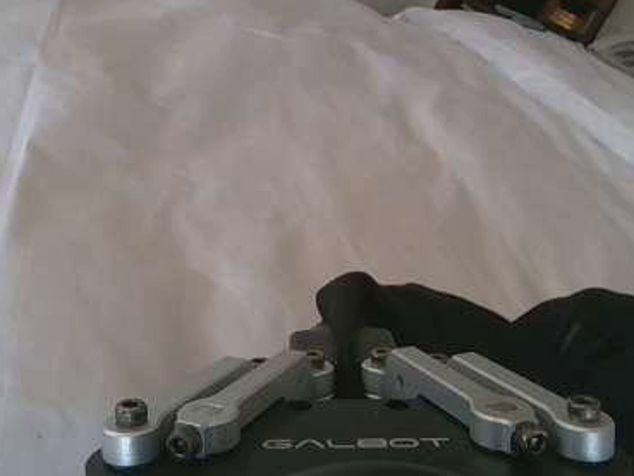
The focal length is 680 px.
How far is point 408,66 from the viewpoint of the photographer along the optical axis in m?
0.93

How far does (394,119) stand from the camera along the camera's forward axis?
28.37 inches

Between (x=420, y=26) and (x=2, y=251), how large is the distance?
131.2cm

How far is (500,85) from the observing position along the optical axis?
3.706 ft

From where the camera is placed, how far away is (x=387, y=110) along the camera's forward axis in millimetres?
732

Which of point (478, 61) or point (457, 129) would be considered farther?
point (478, 61)

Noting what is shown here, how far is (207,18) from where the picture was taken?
73.7cm

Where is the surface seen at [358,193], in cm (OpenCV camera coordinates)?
(3.2, -3.6, 53.2)

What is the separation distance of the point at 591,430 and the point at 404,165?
496 mm

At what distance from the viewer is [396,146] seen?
0.65 metres

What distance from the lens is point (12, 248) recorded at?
0.31m

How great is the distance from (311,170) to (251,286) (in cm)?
17.5

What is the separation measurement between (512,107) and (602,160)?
14.7 centimetres

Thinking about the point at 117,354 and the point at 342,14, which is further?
the point at 342,14

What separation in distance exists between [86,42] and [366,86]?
347mm

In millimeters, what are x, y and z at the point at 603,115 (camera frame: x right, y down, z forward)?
(439, -188, 1036)

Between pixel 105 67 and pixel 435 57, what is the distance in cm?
71.1

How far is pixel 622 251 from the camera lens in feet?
2.13

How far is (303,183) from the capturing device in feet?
1.67

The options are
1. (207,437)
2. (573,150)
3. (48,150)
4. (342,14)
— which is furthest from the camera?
(342,14)

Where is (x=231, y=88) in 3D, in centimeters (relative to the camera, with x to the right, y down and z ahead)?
(-7.8, -13.6, 60.6)

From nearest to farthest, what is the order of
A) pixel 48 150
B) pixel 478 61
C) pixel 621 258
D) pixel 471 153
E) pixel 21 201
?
pixel 21 201 → pixel 48 150 → pixel 621 258 → pixel 471 153 → pixel 478 61

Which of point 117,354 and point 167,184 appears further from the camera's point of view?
point 167,184
